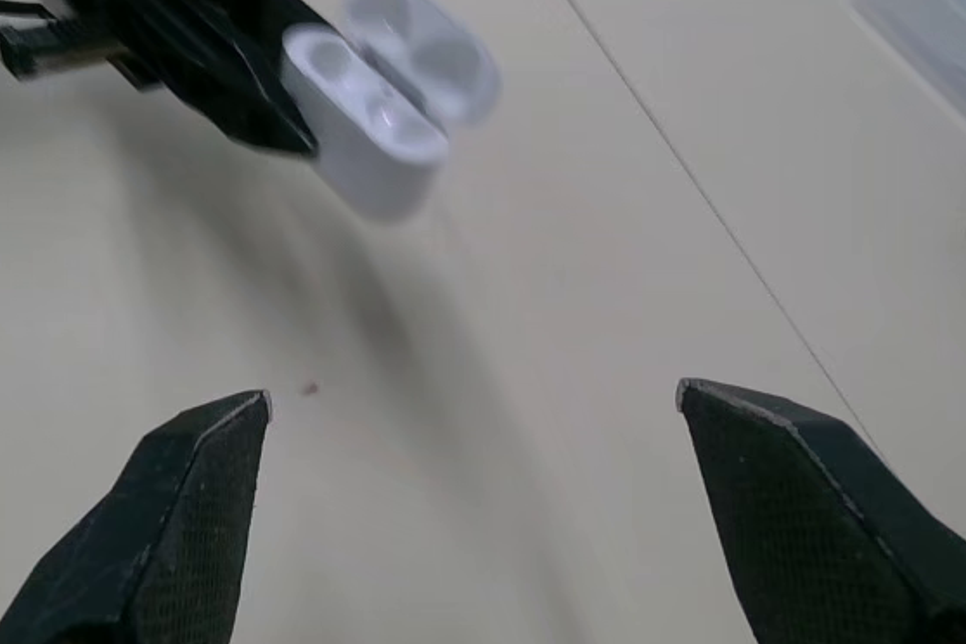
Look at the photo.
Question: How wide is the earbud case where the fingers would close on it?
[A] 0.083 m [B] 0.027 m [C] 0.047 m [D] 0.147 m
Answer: C

